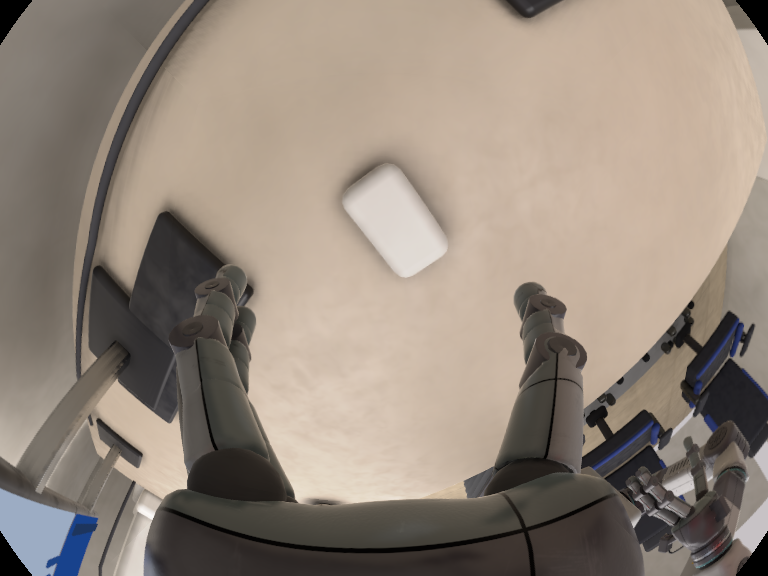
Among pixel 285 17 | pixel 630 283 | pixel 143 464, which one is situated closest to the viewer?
pixel 285 17

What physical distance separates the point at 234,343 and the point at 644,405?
3.716 meters

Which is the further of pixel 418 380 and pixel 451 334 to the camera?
pixel 418 380

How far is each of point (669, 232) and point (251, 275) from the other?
648 millimetres

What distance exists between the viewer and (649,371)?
1586 mm

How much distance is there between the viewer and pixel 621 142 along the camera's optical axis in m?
0.225

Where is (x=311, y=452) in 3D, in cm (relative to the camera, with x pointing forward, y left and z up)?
(46.8, 14.5, -33.0)

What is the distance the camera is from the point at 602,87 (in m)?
0.195

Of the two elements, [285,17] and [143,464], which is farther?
[143,464]

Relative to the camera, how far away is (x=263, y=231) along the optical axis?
275mm

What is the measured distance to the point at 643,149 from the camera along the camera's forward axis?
0.224 meters

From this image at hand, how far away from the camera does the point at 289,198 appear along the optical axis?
26.1 centimetres

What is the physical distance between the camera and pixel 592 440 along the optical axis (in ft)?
6.584

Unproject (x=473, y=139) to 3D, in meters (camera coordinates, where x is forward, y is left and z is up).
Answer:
(0.238, -0.090, 0.150)

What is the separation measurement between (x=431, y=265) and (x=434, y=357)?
0.438 ft

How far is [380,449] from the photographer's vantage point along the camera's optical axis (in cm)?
46.2

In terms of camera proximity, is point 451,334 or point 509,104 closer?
point 509,104

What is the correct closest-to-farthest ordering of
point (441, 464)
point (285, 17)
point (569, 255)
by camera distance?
1. point (285, 17)
2. point (569, 255)
3. point (441, 464)

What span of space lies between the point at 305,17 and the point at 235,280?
27.8 cm

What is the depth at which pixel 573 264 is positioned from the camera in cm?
30.1

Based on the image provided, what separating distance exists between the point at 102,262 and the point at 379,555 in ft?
1.737

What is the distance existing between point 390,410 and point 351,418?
0.221 feet

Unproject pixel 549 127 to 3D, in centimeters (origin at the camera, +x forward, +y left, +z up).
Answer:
(22.7, -18.3, 17.7)
